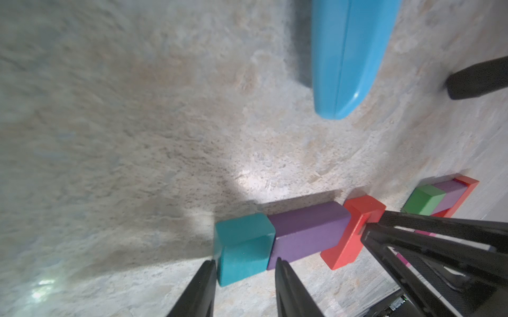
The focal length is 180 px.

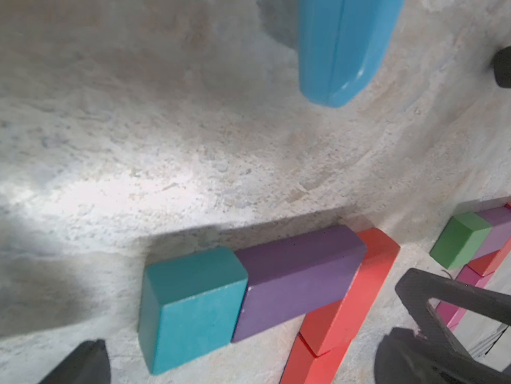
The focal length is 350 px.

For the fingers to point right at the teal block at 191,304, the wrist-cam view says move up.
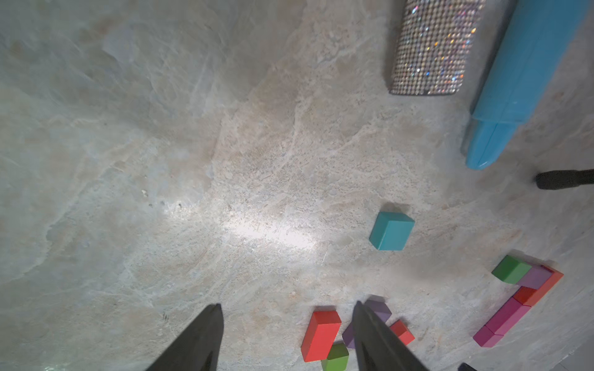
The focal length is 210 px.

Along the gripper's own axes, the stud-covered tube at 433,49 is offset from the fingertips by 77 mm to the right, 103 mm up and 69 mm forward.
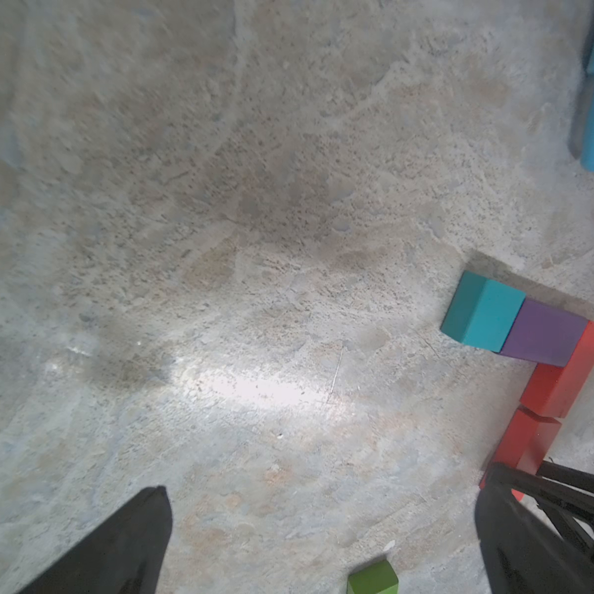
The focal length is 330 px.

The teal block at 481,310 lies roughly 101 mm from the fingertips.
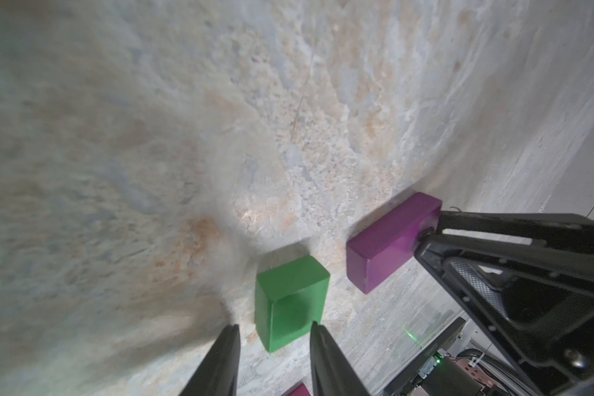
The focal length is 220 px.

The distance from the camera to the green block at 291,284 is 86 mm.
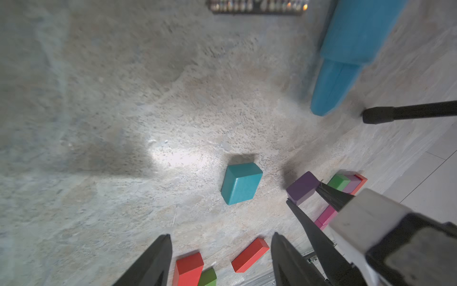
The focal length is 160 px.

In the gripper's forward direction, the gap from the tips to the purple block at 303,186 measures 81 mm.
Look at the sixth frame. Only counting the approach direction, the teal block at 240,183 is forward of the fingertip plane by 43 mm.
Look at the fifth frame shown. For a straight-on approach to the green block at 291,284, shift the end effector 6 mm to the right and 24 mm up.
